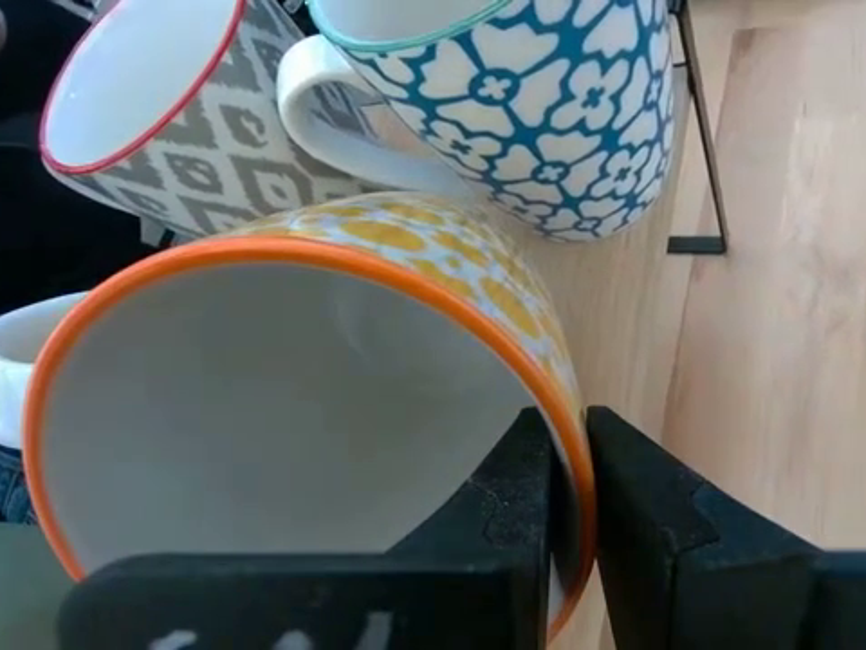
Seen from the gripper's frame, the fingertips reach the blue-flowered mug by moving 1 centimetre to the left, 6 centimetres up and 5 centimetres forward.
